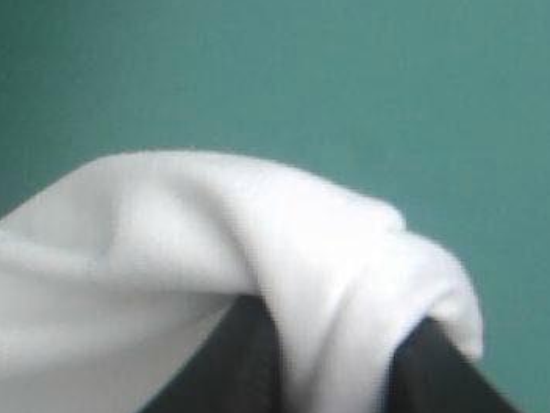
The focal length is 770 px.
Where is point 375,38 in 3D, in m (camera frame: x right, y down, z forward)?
(0.033, -0.055, 0.250)

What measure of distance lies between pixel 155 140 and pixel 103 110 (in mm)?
18

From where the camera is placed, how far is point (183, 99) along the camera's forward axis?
242 millimetres

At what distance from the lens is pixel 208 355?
97 millimetres

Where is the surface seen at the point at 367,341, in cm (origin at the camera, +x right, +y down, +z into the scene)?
(1.2, 1.8, 10.3)

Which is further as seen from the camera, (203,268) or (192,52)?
(192,52)

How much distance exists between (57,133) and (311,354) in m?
0.156

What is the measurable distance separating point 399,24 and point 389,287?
0.163 m

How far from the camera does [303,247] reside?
0.113 m

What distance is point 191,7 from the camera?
24.6cm

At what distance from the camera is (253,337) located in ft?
0.330

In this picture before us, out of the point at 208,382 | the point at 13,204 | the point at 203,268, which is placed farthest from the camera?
the point at 13,204

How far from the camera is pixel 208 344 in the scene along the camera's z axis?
99 mm

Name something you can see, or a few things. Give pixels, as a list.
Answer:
- cloth (58,266)

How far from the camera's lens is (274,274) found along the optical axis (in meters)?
0.111

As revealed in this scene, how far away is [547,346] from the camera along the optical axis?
241 mm

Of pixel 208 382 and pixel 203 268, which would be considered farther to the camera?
pixel 203 268

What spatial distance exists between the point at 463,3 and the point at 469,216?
0.072 metres
